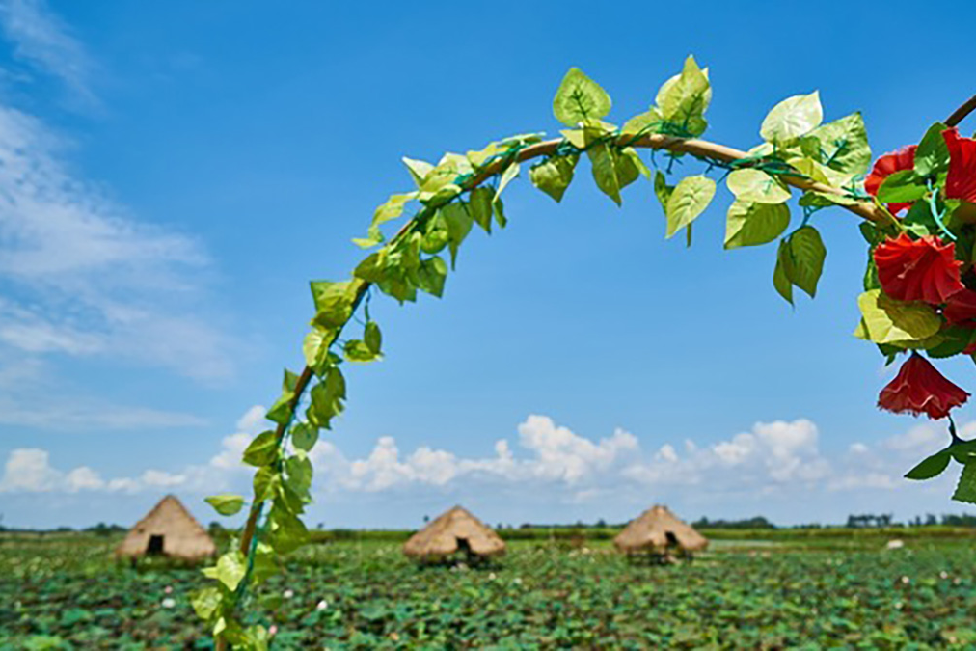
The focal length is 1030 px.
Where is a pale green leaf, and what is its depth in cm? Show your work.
Location: (895, 318)
Opposite edges: (859, 311), (939, 327)
Apparent span = √((939 - 859)² + (327 - 311)²) = 82 px
Physical span ≈ 6.8 cm
Distance = focal length · physical span / apparent span = 1030 · 6.8 / 82 = 85.4 cm
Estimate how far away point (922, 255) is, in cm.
81.3
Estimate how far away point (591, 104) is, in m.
1.191
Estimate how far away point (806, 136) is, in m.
1.022
